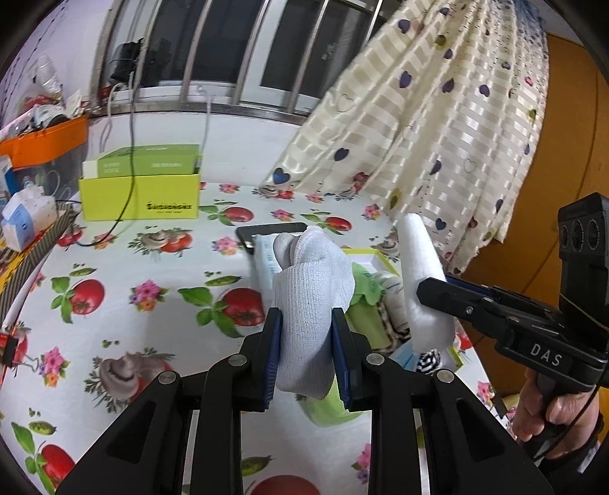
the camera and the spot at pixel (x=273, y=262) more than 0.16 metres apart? yes
